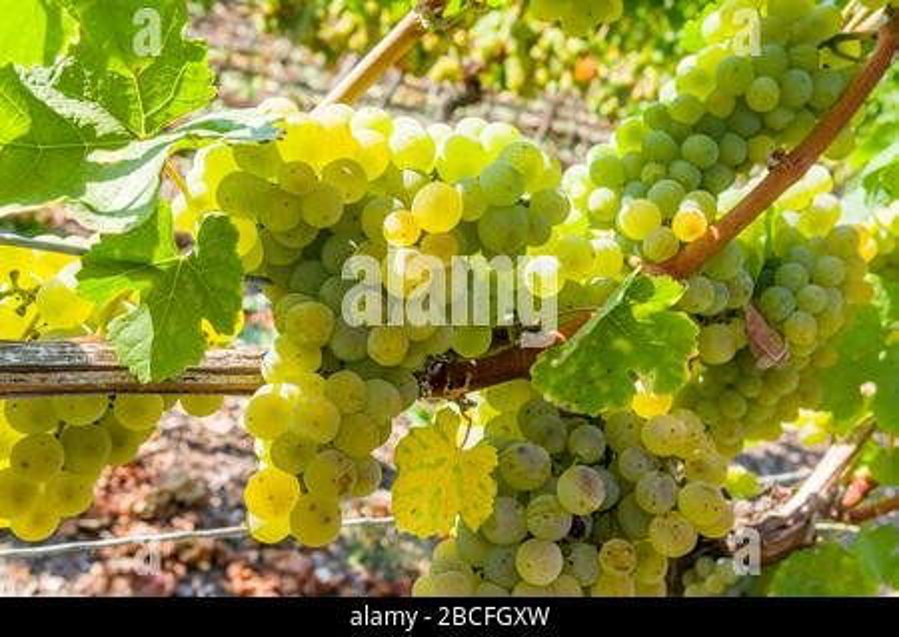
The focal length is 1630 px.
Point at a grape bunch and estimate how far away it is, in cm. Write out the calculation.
Position in the image: (322, 292)
Edges: (262, 540), (418, 124)
Span in the image = sqrt((418 - 262)^2 + (540 - 124)^2) = 444 px
True span: about 13.7 cm
Distance from the camera = focal length * true span / span in the image = 1630 * 13.7 / 444 = 50.3 cm
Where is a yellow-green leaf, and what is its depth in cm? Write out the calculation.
Position in the image: (442, 482)
Edges: (426, 536), (456, 424)
Span in the image = sqrt((456 - 426)^2 + (536 - 424)^2) = 116 px
True span: about 3.7 cm
Distance from the camera = focal length * true span / span in the image = 1630 * 3.7 / 116 = 52.0 cm
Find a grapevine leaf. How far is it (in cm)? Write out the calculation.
Position in the image: (166, 292)
Edges: (122, 362), (216, 216)
Span in the image = sqrt((216 - 122)^2 + (362 - 216)^2) = 174 px
True span: about 5.1 cm
Distance from the camera = focal length * true span / span in the image = 1630 * 5.1 / 174 = 47.8 cm
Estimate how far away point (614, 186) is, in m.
0.603
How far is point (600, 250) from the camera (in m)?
0.567
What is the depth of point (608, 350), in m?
0.520
